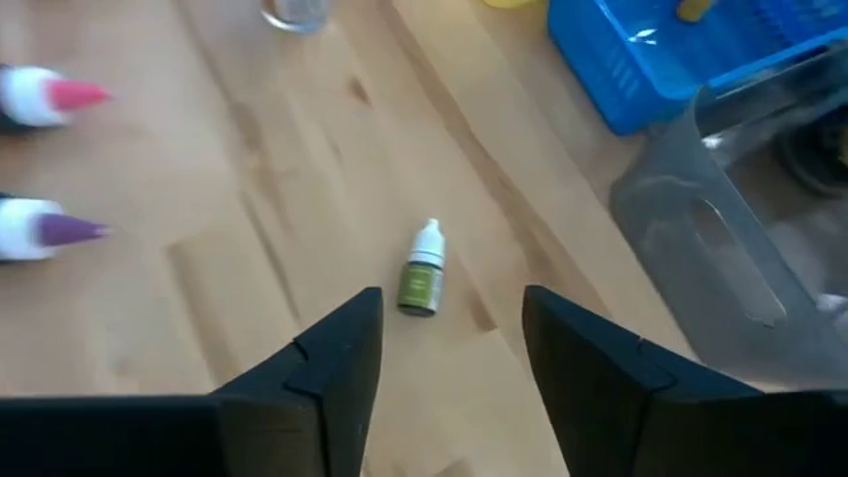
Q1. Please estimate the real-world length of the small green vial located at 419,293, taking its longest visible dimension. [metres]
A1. I'd guess 0.048 metres.

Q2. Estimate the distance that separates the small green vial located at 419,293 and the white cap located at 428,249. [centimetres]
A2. roughly 2.2 centimetres

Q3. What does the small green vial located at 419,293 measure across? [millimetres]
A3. Around 17 millimetres, I'd say.

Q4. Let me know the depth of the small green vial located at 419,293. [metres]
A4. 0.200 metres.

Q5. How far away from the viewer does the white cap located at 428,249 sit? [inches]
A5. It's roughly 8.2 inches from the lens.

